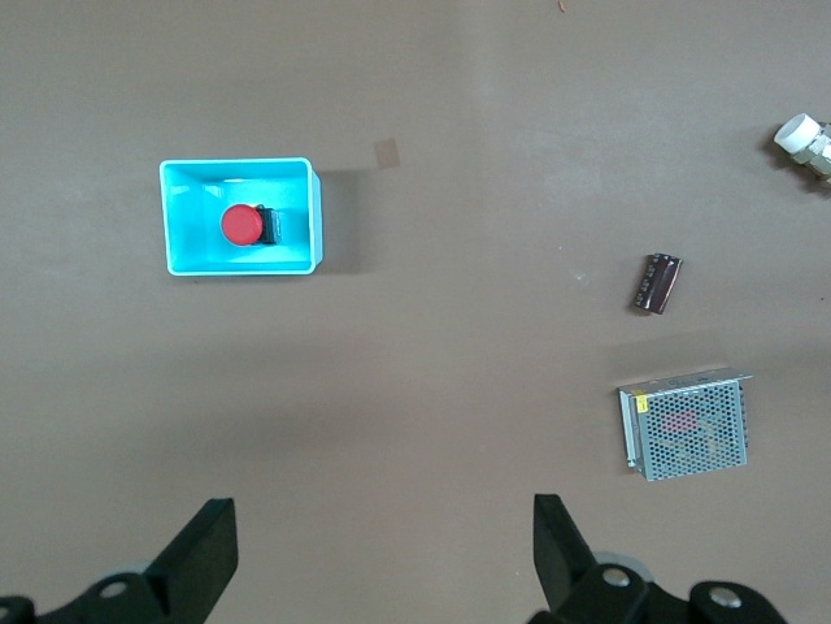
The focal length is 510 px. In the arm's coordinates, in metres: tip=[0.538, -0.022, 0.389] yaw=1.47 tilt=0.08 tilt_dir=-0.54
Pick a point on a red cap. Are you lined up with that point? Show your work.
Red cap: pixel (240, 220)
Where the gripper would land: (422, 317)
Offset right in the picture ~ -0.166 m
Offset up in the picture ~ 0.106 m
Picture right, in the arm's axes = (cos(yaw), sin(yaw)) = (cos(1.47), sin(1.47)) = (0.101, 0.995)
Picture up, in the arm's axes = (-sin(yaw), cos(yaw)) = (-0.995, 0.101)
Move = offset right * picture right + offset up * picture up = -0.166 * (0.101, 0.995) + 0.106 * (-0.995, 0.101) = (-0.122, -0.154) m
Goal = tip + move = (0.538, -0.022) + (-0.122, -0.154) = (0.416, -0.176) m
Length of the move = sqrt((-0.122)**2 + (-0.154)**2) = 0.196 m
Lined up (within 0.02 m)? 0.196 >= 0.02, so no
